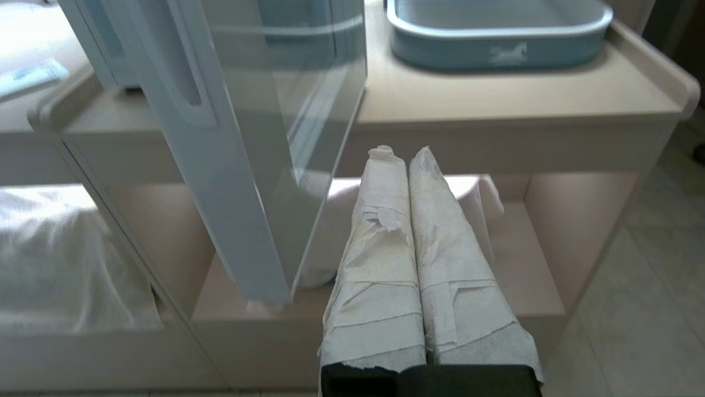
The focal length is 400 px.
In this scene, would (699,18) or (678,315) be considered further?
(699,18)

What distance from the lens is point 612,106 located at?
51.0cm

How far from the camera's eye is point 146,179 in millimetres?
617

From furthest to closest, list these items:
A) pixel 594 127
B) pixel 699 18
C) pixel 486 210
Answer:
pixel 699 18
pixel 486 210
pixel 594 127

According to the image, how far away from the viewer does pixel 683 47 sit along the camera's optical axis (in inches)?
84.68

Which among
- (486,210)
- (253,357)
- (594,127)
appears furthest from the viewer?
(253,357)

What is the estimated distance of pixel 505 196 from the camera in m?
1.078

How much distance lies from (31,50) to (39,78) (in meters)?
0.179

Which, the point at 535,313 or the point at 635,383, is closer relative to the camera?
the point at 535,313

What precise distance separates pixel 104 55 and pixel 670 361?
5.225 feet

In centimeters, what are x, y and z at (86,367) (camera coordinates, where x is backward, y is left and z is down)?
(-107.8, 69.5, 44.2)

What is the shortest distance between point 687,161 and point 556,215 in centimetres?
138.5

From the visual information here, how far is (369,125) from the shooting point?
1.728 ft

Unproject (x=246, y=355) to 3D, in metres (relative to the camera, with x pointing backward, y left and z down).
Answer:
(-1.021, 0.265, 0.395)

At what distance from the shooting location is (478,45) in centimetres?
58.1

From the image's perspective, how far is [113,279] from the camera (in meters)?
0.891

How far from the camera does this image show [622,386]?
3.664ft

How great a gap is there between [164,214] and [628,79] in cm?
84.2

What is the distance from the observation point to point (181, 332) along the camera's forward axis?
0.937m

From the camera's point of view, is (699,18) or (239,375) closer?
(239,375)

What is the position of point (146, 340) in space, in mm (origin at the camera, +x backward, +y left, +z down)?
(-964, 485, 334)

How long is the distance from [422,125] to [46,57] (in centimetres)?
70.8

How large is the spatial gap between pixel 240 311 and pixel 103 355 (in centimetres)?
40.4
